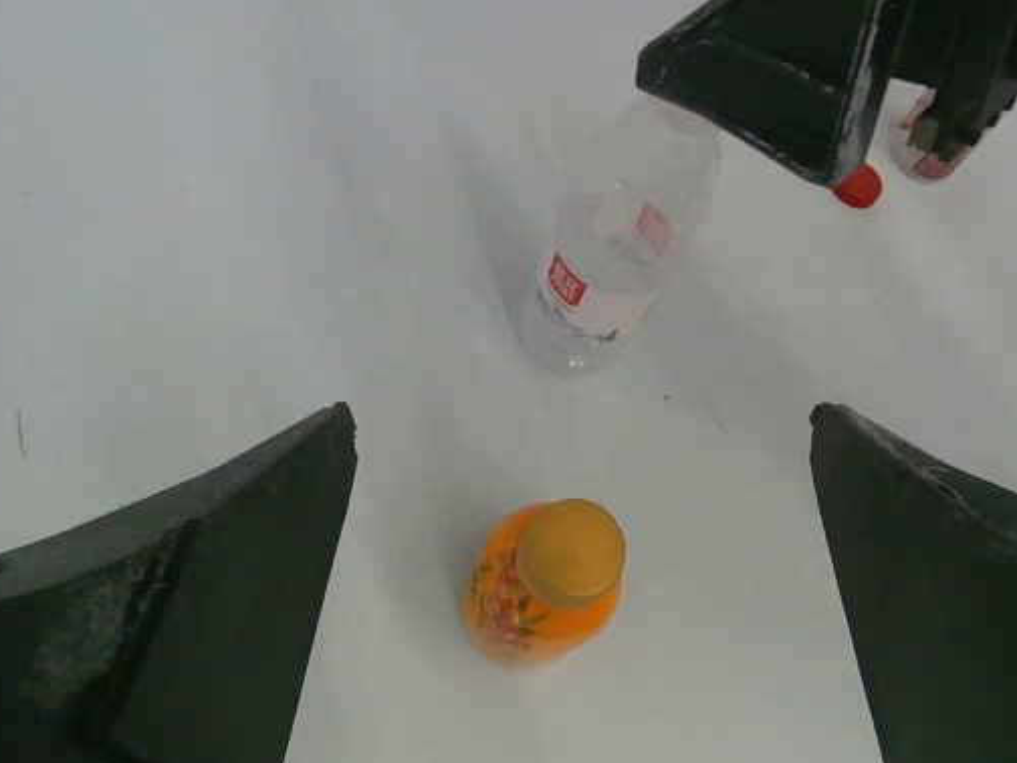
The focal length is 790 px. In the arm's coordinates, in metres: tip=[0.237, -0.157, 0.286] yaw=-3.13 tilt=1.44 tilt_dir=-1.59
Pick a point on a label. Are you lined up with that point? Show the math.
Label: at (598, 315)
Where the gripper would land if lowered straight down: (440, 658)
Error right in the picture ≈ 0.059 m
Error up in the picture ≈ 0.156 m
Picture right, in the arm's axes = (cos(yaw), sin(yaw)) = (cos(-3.13), sin(-3.13)) = (-1.000, -0.012)
Picture up, in the arm's axes = (-sin(yaw), cos(yaw)) = (0.012, -1.000)
Move = error right × picture right + error up × picture up = 0.059 × (-1.000, -0.012) + 0.156 × (0.012, -1.000) = (-0.057, -0.157) m
Target = tip + move = (0.237, -0.157) + (-0.057, -0.157) = (0.180, -0.314) m
Length of the move = √((-0.057)² + (-0.157)²) = 0.167 m
Lined up (within 0.02 m)? 0.167 ≥ 0.02, so no
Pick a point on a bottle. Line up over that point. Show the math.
Bottle: at (638, 194)
Where the gripper would land if lowered straight down: (440, 658)
Error right in the picture ≈ 0.054 m
Error up in the picture ≈ 0.165 m
Picture right, in the arm's axes = (cos(yaw), sin(yaw)) = (cos(-3.13), sin(-3.13)) = (-1.000, -0.012)
Picture up, in the arm's axes = (-sin(yaw), cos(yaw)) = (0.012, -1.000)
Move = error right × picture right + error up × picture up = 0.054 × (-1.000, -0.012) + 0.165 × (0.012, -1.000) = (-0.052, -0.166) m
Target = tip + move = (0.237, -0.157) + (-0.052, -0.166) = (0.185, -0.323) m
Length of the move = √((-0.052)² + (-0.166)²) = 0.174 m
Lined up to begin with (within 0.02 m)? 0.174 ≥ 0.02, so no
